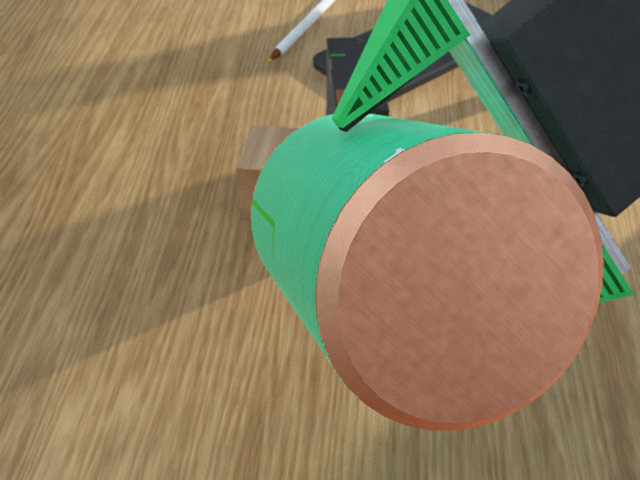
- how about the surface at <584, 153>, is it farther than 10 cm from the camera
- Yep
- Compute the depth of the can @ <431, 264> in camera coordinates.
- ~17.1 cm
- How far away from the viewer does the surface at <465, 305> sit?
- ~17.5 cm
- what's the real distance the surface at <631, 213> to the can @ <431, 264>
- ~31.3 cm
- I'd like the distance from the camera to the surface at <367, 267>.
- ~16.8 cm
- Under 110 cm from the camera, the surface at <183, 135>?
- Yep
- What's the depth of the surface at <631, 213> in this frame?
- ~44.0 cm
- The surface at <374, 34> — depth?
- ~21.8 cm
